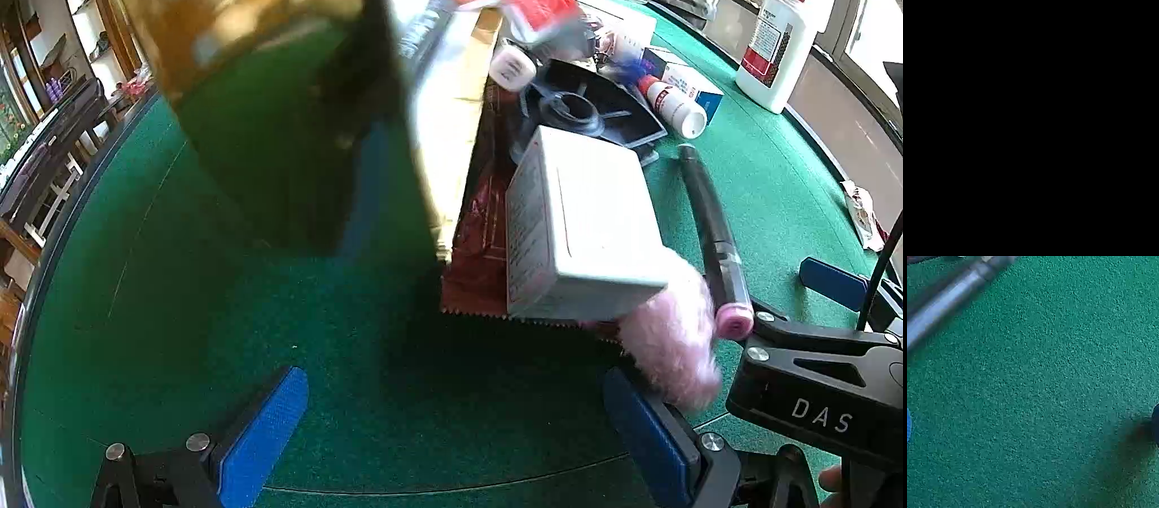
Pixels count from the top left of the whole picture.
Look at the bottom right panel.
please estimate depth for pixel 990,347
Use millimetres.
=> Somewhere near 131 mm.
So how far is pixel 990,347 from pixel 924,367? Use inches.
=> About 1.3 in.
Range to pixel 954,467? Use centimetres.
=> Estimated at 11.1 cm.
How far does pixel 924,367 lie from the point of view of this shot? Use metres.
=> 0.127 m from the camera.
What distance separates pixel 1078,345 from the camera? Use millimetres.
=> Somewhere near 131 mm.
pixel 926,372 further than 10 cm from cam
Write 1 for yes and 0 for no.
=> 1
